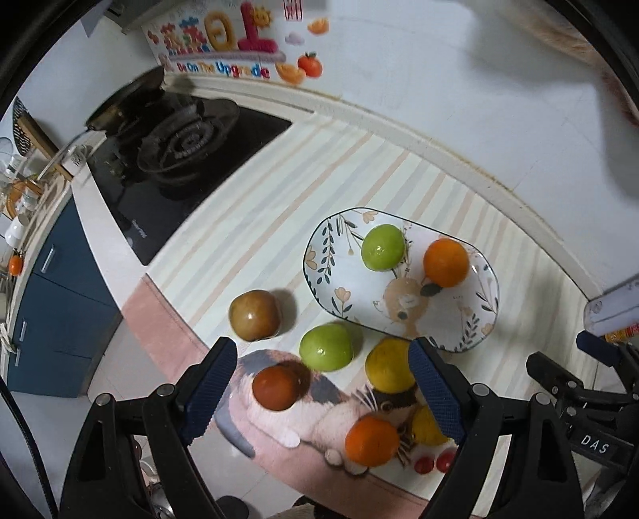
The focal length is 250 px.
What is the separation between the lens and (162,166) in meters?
0.389

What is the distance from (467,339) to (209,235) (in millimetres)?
409

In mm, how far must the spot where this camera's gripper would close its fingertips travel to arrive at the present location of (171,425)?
92

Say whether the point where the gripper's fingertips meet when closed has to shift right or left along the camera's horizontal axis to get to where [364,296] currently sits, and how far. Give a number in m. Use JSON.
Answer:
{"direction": "right", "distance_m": 0.055}

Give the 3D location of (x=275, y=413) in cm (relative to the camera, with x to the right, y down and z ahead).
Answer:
(-5.8, 18.1, 27.2)

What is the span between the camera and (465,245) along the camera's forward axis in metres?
0.312

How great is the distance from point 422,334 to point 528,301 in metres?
0.224

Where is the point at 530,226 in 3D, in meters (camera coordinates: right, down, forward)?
(0.387, -0.084, 0.328)

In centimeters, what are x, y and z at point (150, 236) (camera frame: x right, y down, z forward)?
(-31.3, -6.5, 36.6)

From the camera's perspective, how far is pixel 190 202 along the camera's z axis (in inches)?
15.18

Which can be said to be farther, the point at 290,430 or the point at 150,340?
the point at 150,340

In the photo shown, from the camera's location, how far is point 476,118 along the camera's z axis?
0.268 m

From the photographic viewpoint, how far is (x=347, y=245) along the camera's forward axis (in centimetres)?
33.7

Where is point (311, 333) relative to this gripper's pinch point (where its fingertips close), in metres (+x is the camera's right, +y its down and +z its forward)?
(-0.011, 0.034, 0.135)

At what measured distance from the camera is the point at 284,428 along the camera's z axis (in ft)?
0.868

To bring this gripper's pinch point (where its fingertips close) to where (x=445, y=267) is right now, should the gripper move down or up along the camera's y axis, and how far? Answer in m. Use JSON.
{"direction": "up", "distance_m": 0.040}

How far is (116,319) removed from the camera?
1.058 metres

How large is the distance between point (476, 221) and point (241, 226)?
0.392 m

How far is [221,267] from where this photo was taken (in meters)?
0.343

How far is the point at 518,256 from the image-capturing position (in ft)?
1.083

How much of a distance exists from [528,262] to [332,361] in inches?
15.18

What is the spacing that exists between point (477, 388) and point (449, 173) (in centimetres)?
42.9

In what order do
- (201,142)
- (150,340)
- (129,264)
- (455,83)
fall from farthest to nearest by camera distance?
1. (201,142)
2. (129,264)
3. (150,340)
4. (455,83)

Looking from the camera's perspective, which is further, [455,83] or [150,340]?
[150,340]

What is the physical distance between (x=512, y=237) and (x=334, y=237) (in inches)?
13.01

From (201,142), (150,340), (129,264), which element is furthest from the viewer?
(201,142)

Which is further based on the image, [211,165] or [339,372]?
[211,165]
